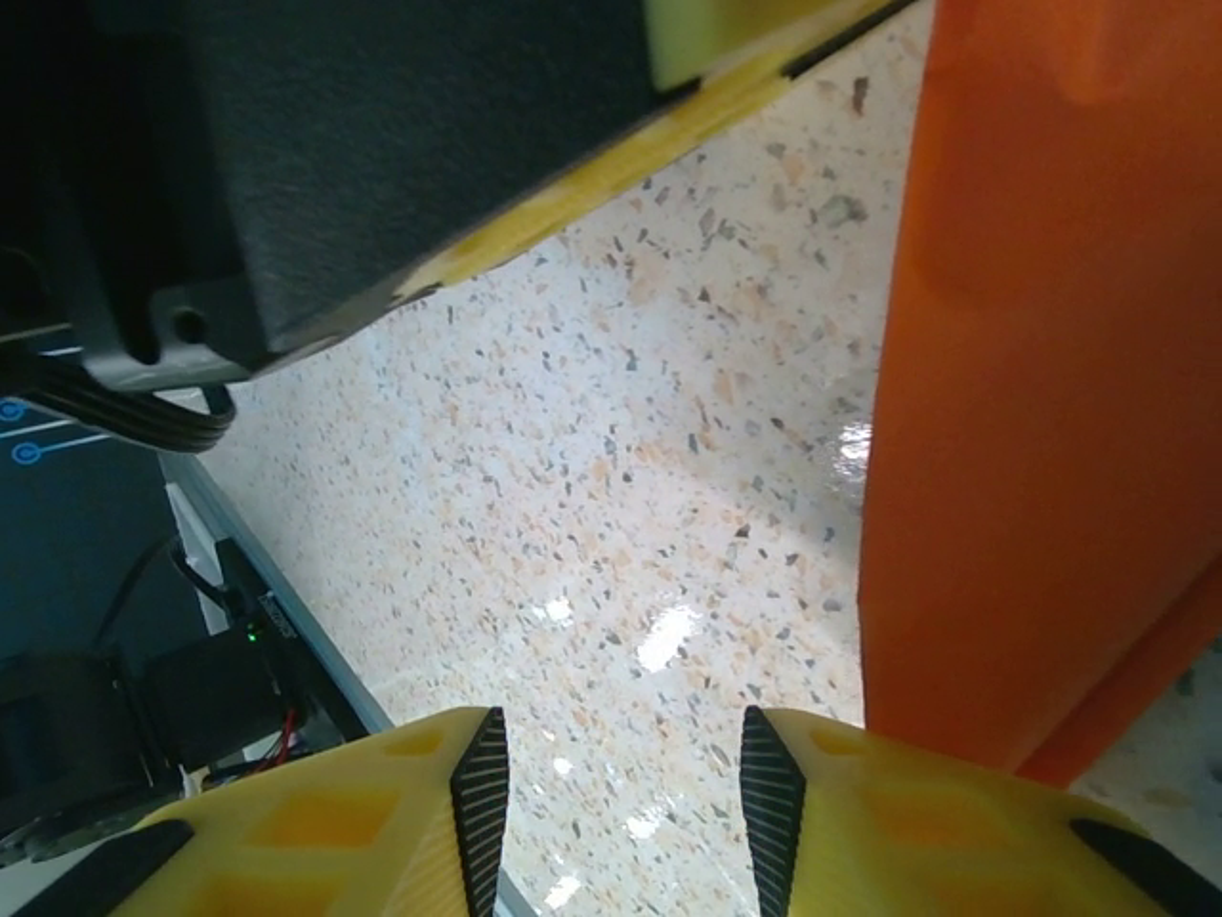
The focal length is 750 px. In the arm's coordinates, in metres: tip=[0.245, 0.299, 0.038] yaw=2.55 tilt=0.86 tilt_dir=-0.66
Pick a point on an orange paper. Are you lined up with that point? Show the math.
Orange paper: pixel (1041, 568)
Where the gripper would land if lowered vertically: (786, 639)
Error right in the picture ≈ 0.033 m
Error up in the picture ≈ 0.028 m
Picture right, in the arm's axes = (cos(yaw), sin(yaw)) = (cos(2.55), sin(2.55)) = (-0.830, 0.558)
Picture up, in the arm's axes = (-sin(yaw), cos(yaw)) = (-0.558, -0.830)
Move = error right * picture right + error up * picture up = 0.033 * (-0.830, 0.558) + 0.028 * (-0.558, -0.830) = (-0.043, -0.005) m
New position = tip + move = (0.245, 0.299) + (-0.043, -0.005) = (0.202, 0.294) m
Length of the move = sqrt((-0.043)^2 + (-0.005)^2) = 0.043 m
Lined up (within 0.02 m)? 0.043 >= 0.02, so no
